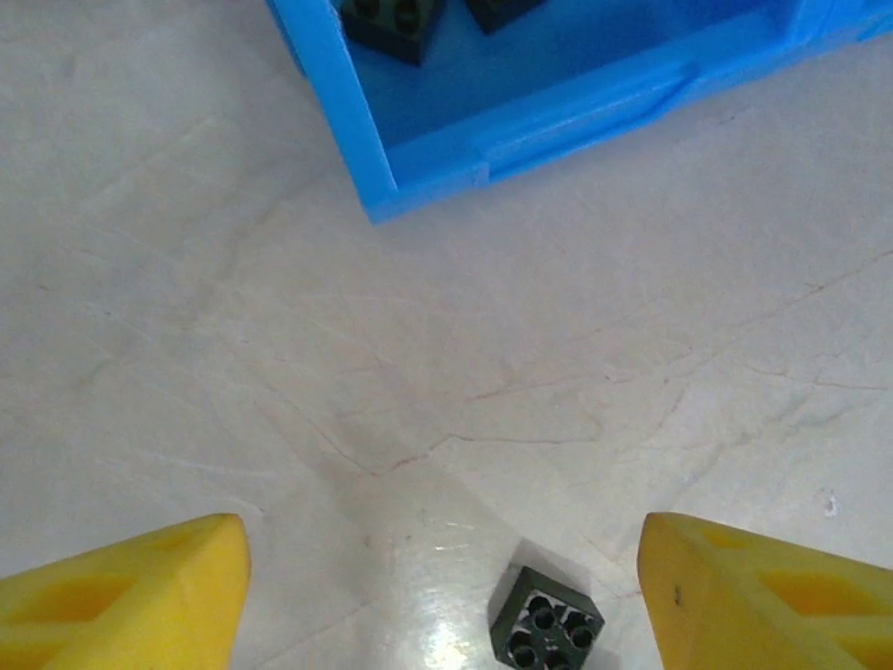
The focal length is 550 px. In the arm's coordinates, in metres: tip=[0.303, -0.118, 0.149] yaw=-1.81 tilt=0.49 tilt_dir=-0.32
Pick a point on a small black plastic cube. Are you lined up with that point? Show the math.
Small black plastic cube: at (547, 627)
Going straight down, the gripper lands at: (426, 434)
Error right in the image ≈ 0.045 m
Error up in the image ≈ -0.069 m
Image right, in the arm's axes = (cos(yaw), sin(yaw)) = (cos(-1.81), sin(-1.81)) = (-0.237, -0.972)
Image up, in the arm's axes = (-sin(yaw), cos(yaw)) = (0.972, -0.237)
Move = error right × image right + error up × image up = 0.045 × (-0.237, -0.972) + (-0.069) × (0.972, -0.237) = (-0.078, -0.027) m
New position = tip + move = (0.303, -0.118) + (-0.078, -0.027) = (0.225, -0.145) m
Length of the move = √((-0.078)² + (-0.027)²) = 0.083 m
Lined up (within 0.02 m)? 0.083 ≥ 0.02, so no
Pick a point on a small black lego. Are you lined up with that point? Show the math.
Small black lego: at (395, 28)
Going straight down, the gripper lands at: (426, 434)
Error right in the image ≈ -0.011 m
Error up in the image ≈ 0.152 m
Image right, in the arm's axes = (cos(yaw), sin(yaw)) = (cos(-1.81), sin(-1.81)) = (-0.237, -0.972)
Image up, in the arm's axes = (-sin(yaw), cos(yaw)) = (0.972, -0.237)
Move = error right × image right + error up × image up = -0.011 × (-0.237, -0.972) + 0.152 × (0.972, -0.237) = (0.150, -0.025) m
New position = tip + move = (0.303, -0.118) + (0.150, -0.025) = (0.453, -0.143) m
Length of the move = √(0.150² + (-0.025)²) = 0.152 m
Lined up (within 0.02 m)? 0.152 ≥ 0.02, so no
